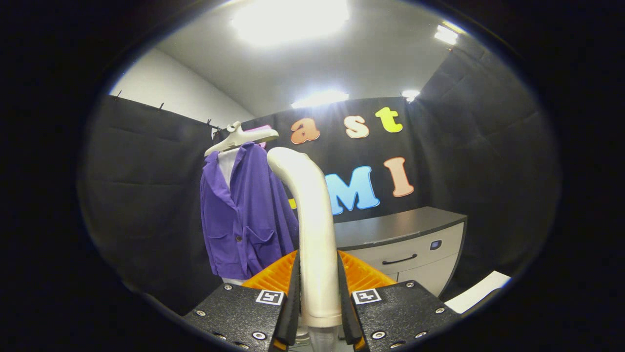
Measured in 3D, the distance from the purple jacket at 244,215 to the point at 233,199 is 0.088 m.
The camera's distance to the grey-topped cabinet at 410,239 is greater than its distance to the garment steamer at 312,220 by 0.261 m.
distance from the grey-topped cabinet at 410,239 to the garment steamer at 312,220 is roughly 0.413 m
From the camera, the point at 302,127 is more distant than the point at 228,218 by 0.695 m.
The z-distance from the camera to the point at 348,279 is 0.084 m.
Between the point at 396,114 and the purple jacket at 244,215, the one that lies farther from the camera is the point at 396,114.
